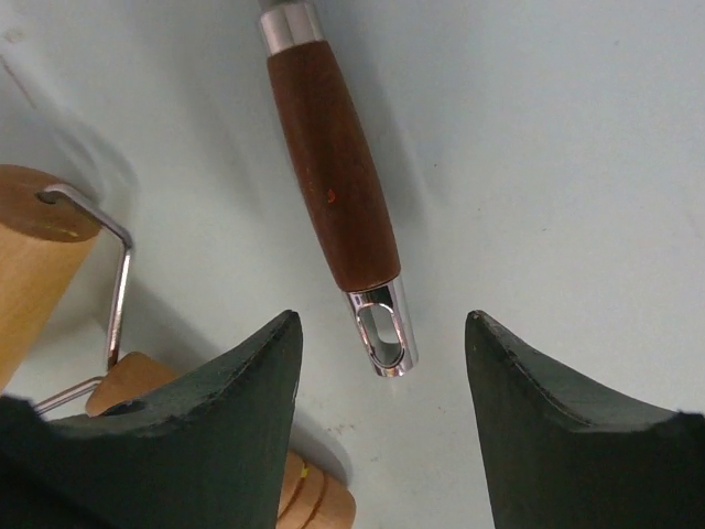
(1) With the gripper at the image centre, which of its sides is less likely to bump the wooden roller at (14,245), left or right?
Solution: right
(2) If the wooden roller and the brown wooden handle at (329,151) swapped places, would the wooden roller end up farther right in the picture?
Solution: yes
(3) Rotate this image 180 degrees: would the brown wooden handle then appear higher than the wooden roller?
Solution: no
